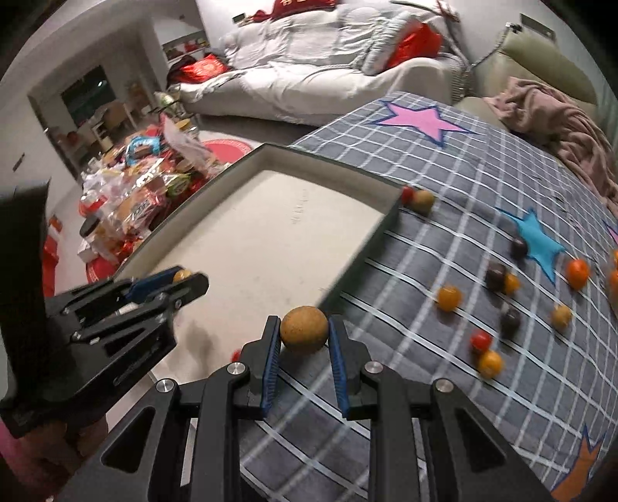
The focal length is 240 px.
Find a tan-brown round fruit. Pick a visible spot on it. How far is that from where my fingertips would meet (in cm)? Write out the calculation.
Where the fingertips would meet: at (305, 329), depth ~ 12.9 cm
Tan-brown round fruit: at (303, 330), depth ~ 10.7 cm
Forward = object depth - fingertip depth = 10.7 - 12.9 = -2.2 cm
Right of the fingertips ~ -0.1 cm
Down from the fingertips ~ -0.6 cm
Distance = sqrt(forward**2 + right**2 + down**2) = sqrt((-2.2)**2 + (-0.1)**2 + (-0.6)**2) = 2.3 cm
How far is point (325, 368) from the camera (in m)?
0.172
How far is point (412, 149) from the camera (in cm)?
31.8
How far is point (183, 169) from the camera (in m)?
0.652
